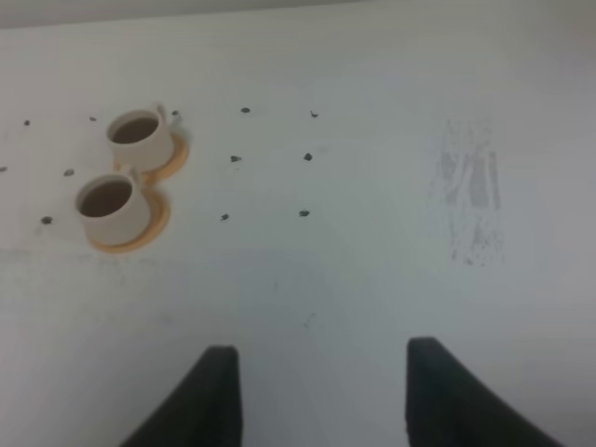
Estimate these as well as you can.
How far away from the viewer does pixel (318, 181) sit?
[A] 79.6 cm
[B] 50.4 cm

B

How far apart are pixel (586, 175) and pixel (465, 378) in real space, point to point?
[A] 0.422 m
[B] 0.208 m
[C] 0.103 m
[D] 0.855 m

A

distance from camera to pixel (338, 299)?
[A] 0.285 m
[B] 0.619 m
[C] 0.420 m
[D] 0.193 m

C

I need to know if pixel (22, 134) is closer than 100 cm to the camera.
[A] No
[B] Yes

B

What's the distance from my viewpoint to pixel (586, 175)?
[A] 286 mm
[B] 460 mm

B

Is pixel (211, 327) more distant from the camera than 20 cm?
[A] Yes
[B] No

A

